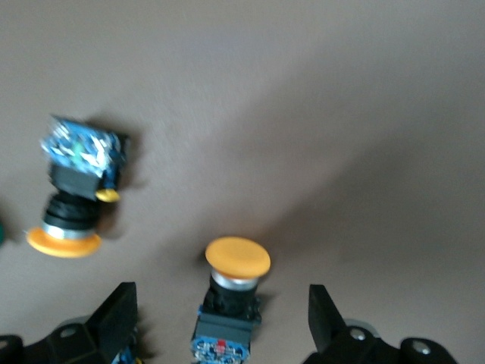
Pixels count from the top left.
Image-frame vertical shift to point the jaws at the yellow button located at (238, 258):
up
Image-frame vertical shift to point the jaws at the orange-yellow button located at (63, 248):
up
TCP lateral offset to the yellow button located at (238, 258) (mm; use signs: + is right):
7
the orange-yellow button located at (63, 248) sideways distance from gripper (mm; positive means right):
-91
